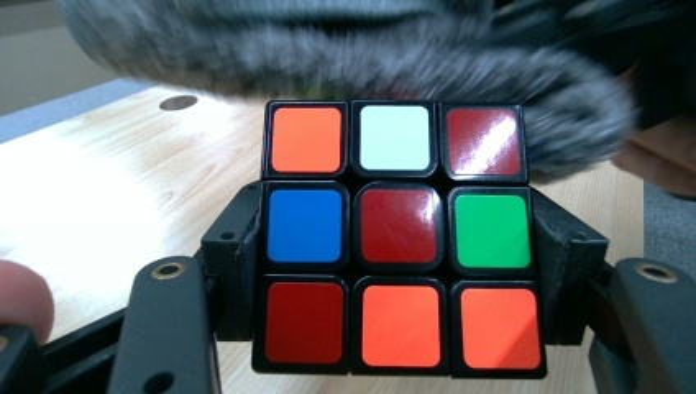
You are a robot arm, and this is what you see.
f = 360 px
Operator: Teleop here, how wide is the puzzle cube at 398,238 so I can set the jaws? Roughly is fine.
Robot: 6 cm.
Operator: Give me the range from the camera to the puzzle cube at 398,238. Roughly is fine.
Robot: 8 cm.
